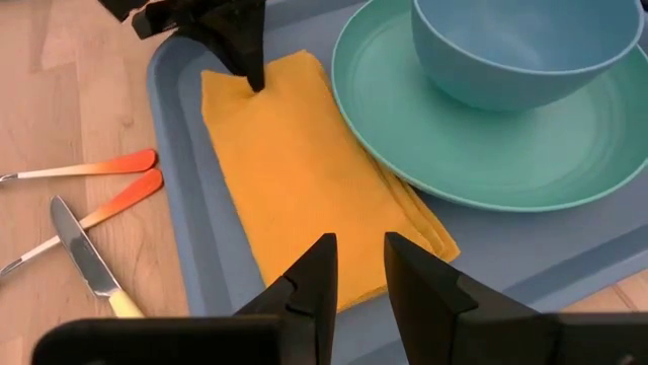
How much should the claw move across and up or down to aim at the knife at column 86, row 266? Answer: About 18.0 centimetres to the left and 7.6 centimetres down.
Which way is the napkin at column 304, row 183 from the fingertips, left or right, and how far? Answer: My estimate is 2.8 centimetres to the left.
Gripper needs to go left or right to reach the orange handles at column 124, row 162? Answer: Going by the photo, left.
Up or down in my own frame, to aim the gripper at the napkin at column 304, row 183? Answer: In the gripper frame, the vertical direction toward the napkin at column 304, row 183 is down.
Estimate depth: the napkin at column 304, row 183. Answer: Somewhere near 24.7 centimetres.
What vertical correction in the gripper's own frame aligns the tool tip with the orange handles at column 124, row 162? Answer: The gripper's vertical error to the orange handles at column 124, row 162, expressed in its own frame, is 2.0 centimetres down.
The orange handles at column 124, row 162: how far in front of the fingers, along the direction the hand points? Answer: 16.8 centimetres in the pointing direction.
